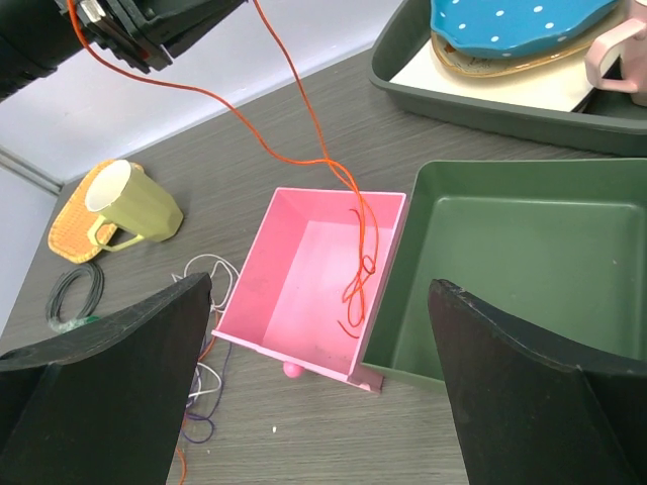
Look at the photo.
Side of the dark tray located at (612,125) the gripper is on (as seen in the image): left
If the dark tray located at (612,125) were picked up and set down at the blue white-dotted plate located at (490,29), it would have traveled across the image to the left.
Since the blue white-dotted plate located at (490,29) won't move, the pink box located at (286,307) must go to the right in the image to meet it.
